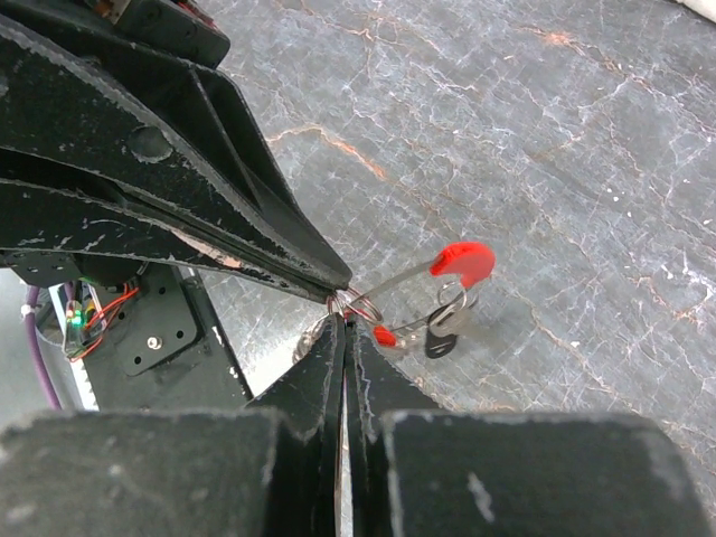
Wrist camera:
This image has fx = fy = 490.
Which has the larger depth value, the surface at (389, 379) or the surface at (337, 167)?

The surface at (337, 167)

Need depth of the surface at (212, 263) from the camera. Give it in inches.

5.1 in

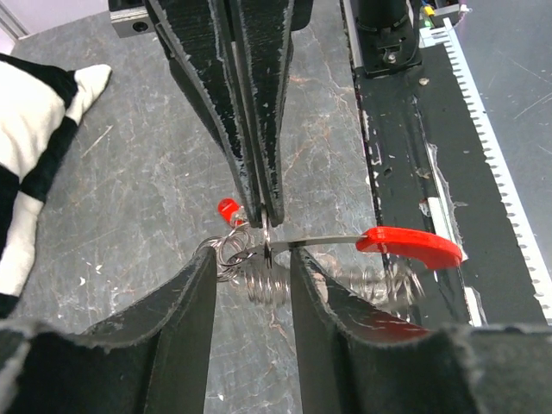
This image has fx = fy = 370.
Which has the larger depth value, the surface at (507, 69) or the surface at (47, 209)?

The surface at (47, 209)

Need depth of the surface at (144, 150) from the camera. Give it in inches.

20.7 in

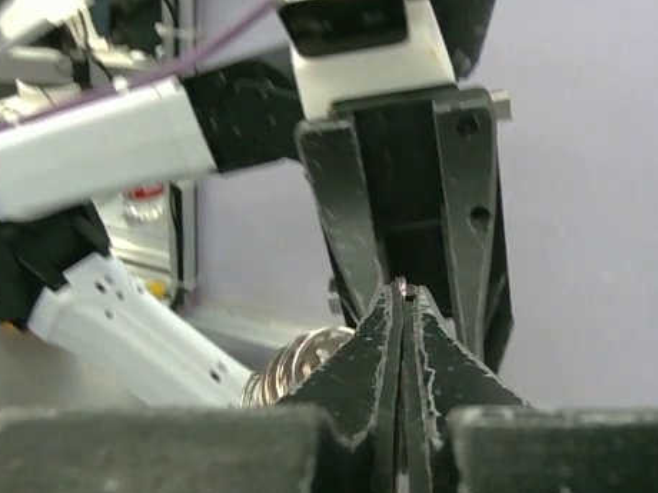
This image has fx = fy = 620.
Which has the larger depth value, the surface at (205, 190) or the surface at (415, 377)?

The surface at (205, 190)

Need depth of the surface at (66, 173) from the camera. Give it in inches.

15.5 in

